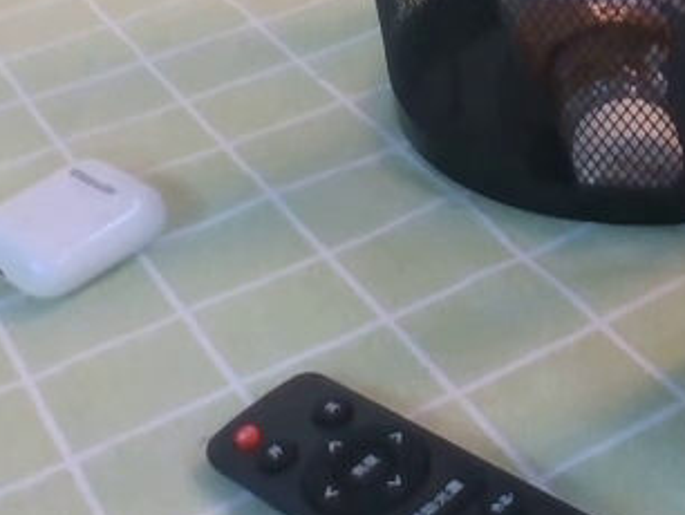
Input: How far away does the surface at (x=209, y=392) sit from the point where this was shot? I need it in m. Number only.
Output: 0.385
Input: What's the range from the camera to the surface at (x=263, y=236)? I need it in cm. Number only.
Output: 44.2
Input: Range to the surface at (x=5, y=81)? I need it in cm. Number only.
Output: 55.4
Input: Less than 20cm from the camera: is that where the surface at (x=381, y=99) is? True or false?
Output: false
